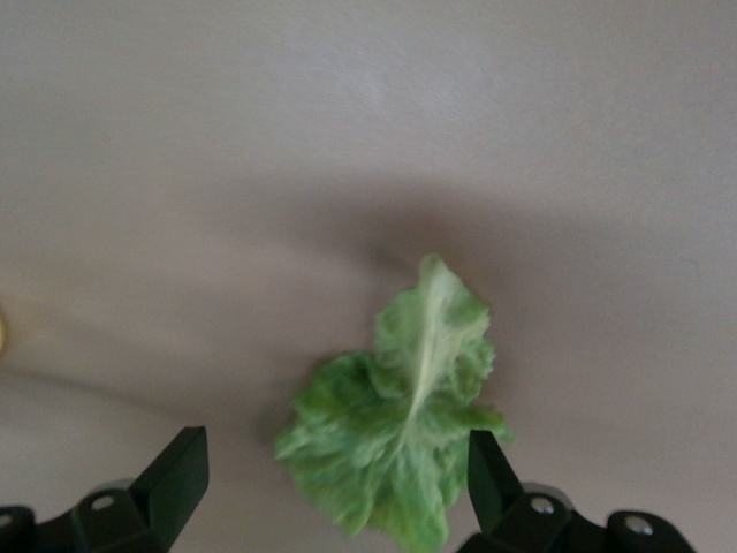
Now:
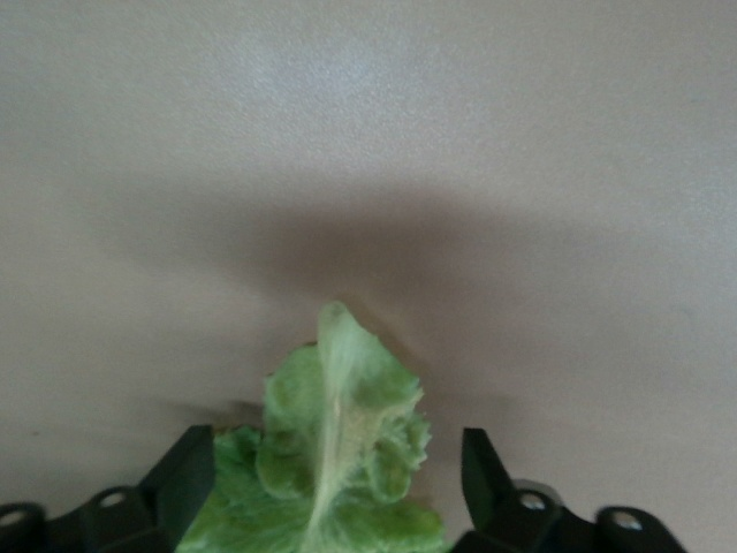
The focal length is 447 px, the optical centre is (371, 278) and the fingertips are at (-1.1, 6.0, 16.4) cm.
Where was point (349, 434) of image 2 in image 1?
[439, 347]
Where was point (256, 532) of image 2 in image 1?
[370, 423]
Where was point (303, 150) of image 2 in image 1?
[404, 151]
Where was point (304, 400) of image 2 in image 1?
[405, 327]
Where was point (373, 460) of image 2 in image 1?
[454, 370]
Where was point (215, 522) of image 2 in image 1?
[341, 415]
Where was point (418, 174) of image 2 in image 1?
[486, 166]
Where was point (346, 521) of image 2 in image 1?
[434, 413]
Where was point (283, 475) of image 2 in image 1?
[389, 382]
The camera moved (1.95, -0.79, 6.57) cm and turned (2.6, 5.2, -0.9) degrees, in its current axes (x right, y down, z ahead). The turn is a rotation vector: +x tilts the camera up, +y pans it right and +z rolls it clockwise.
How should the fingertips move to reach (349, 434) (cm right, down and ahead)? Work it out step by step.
In image 1: (439, 347)
Lens distortion: small
Without the rotation = (439, 347) rotated by (-2.6, -5.2, 0.9) degrees = (397, 368)
Disparity in y = 368 − 434 = -66 px
Pixels from centre = 368 − 278 = 90 px
Depth = (focal length × move down − pixels from centre × move ahead) / disparity = (447 × (-0.79) − 90 × 6.57) / (-66) = (-353.13 − 591.3) / (-66) = -944.43 / (-66) = 14.3 cm
Right of the camera = (x − centre x) × depth / focal length = (349 − 371) × 14.3 / 447 = -0.7 cm
Down from the camera = (y − centre y) × depth / focal length = (434 − 278) × 14.3 / 447 = 5.0 cm
Offset = (right, down, depth) − fingertips = (-0.7, 5.0, 14.3) − (-1.1, 6.0, 16.4) = (0.4, -1.0, -2.1) cm
Would the fingertips close on that exact spot? maybe
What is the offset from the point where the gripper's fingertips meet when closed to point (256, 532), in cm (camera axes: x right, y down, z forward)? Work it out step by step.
In image 1: (370, 423)
Lens distortion: small
Without the rotation = (370, 423) rotated by (-2.6, -5.2, 0.9) degrees = (326, 446)
Disparity in y = 446 − 532 = -86 px
Pixels from centre = 446 − 278 = 168 px
Depth = (focal length × move down − pixels from centre × move ahead) / disparity = (447 × (-0.79) − 168 × 6.57) / (-86) = (-353.13 − 1103.76) / (-86) = -1456.89 / (-86) = 16.9 cm
Right of the camera = (x − centre x) × depth / focal length = (256 − 371) × 16.9 / 447 = -4.3 cm
Down from the camera = (y − centre y) × depth / focal length = (532 − 278) × 16.9 / 447 = 9.6 cm
Offset = (right, down, depth) − fingertips = (-4.3, 9.6, 16.9) − (-1.1, 6.0, 16.4) = (-3.2, 3.6, 0.5) cm
Would the fingertips close on that exact spot? no
